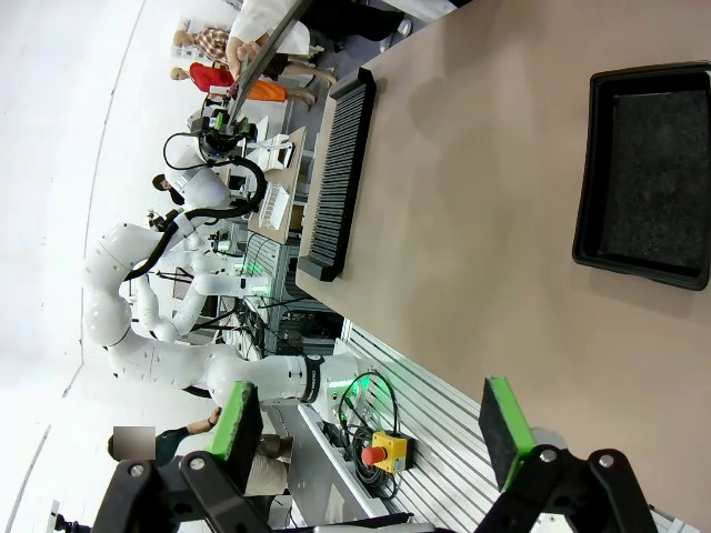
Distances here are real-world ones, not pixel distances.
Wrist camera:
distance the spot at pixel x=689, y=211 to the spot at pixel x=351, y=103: 77.2 cm
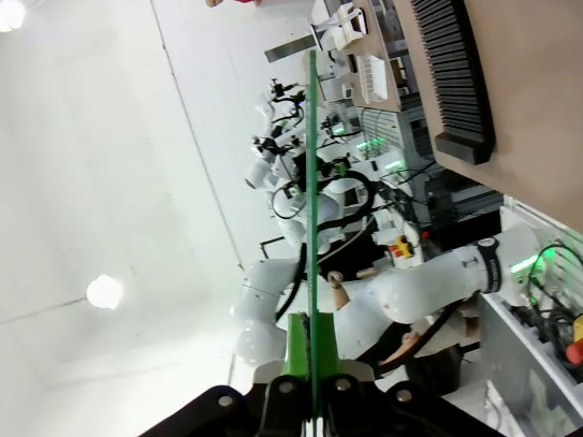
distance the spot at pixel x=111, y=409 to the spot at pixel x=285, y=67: 465.9 cm
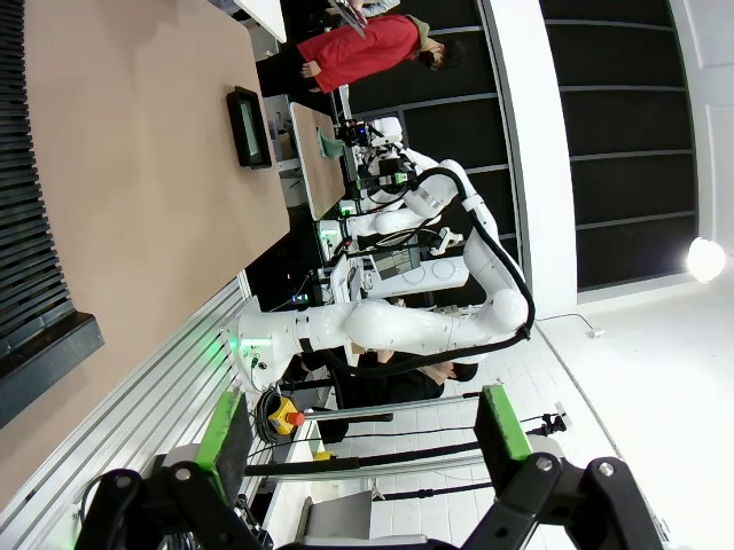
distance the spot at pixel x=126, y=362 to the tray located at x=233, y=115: 59.6 cm
